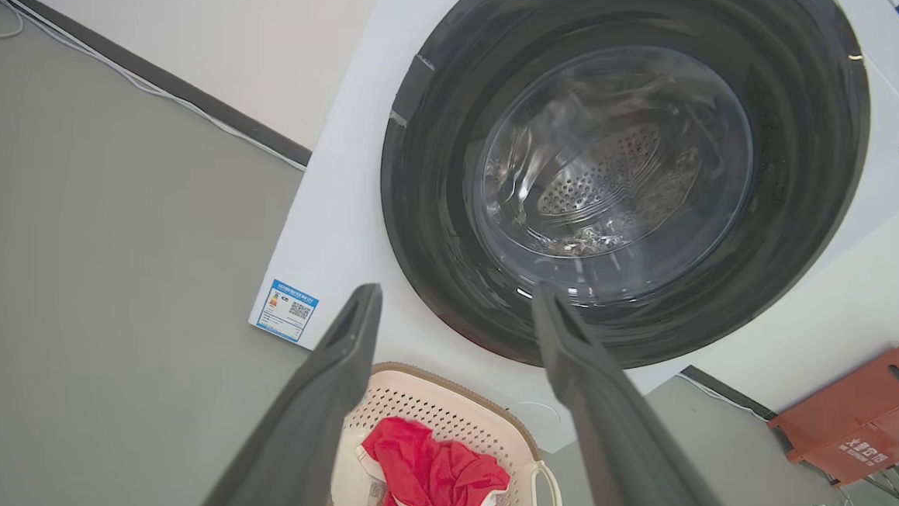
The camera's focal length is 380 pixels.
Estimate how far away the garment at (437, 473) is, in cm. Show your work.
Physical size ≈ 20.4 cm
Opposite edges: (369, 473), (506, 473)
Size in the image = 506 - 369 = 137 px
Depth = focal length × physical size / size in the image = 380 × 20.4 / 137 = 56.6 cm
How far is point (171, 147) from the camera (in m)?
0.78
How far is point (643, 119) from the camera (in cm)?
43.1
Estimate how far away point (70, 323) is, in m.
0.48
